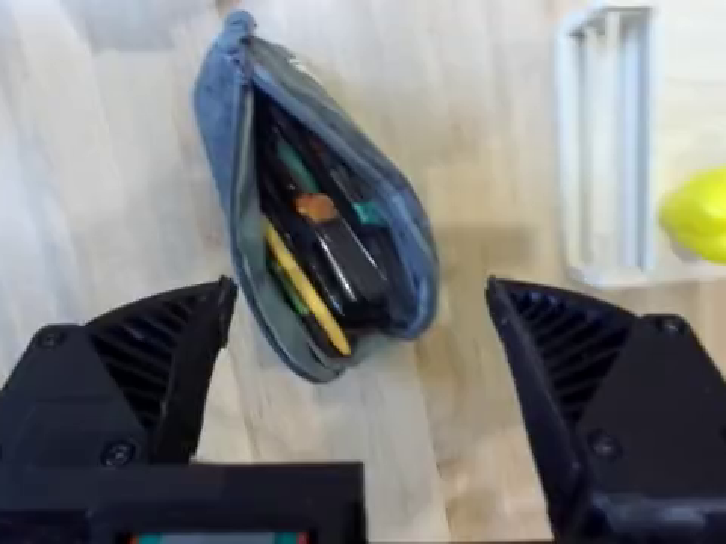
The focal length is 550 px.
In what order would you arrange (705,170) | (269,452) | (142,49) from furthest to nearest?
(269,452) → (142,49) → (705,170)

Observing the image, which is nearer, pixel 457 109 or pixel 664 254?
pixel 664 254

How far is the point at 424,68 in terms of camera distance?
398 mm

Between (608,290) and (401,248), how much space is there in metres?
0.19

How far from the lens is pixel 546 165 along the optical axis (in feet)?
1.34

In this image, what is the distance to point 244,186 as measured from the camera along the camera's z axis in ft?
1.04

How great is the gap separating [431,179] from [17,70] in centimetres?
30.4

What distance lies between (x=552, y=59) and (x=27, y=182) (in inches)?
15.32

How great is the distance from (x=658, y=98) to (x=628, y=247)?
9.7 centimetres

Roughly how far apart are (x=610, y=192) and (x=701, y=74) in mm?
89

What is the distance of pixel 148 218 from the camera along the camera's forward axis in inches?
15.78

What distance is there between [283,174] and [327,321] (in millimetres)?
102

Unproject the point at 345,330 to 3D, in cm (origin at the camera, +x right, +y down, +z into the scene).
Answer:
(-1.2, 4.0, 38.4)

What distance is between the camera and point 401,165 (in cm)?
40.5

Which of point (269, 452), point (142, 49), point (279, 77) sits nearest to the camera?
point (279, 77)

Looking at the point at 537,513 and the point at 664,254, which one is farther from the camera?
the point at 537,513

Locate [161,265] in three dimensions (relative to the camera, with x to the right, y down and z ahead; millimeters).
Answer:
(-148, -5, 405)

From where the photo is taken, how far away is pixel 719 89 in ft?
1.16

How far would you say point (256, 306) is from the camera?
0.33 m

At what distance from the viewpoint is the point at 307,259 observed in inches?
14.72

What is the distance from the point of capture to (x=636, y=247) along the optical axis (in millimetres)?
372

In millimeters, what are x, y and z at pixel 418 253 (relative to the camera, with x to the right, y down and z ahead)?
(32, -11, 325)

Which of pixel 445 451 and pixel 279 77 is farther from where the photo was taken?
pixel 445 451
